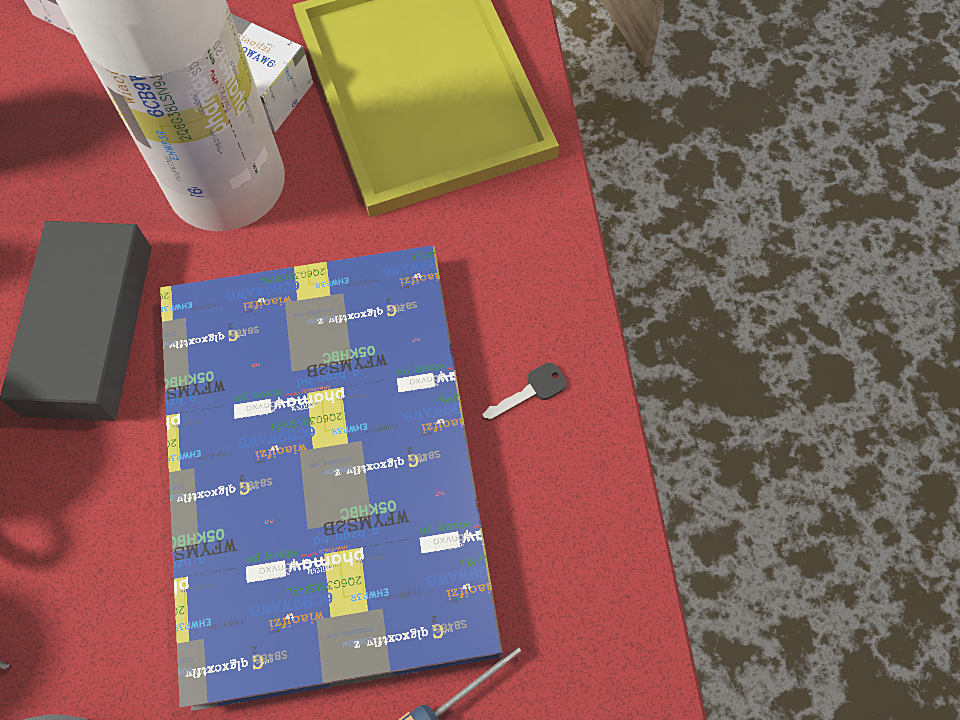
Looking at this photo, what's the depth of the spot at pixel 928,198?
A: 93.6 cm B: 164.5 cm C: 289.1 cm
B
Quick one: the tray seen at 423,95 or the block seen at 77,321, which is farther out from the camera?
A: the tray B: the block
A
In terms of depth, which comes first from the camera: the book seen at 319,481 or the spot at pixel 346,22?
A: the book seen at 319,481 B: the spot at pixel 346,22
A
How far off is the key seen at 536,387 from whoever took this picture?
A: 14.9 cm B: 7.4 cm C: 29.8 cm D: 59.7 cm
D
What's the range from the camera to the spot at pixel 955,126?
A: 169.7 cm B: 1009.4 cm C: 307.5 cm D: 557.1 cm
A
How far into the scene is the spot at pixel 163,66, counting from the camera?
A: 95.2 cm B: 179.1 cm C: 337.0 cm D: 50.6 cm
D
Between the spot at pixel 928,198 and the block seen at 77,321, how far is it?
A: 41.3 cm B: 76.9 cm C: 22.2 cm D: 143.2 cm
D
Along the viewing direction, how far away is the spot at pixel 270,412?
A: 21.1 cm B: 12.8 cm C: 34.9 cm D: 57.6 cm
D
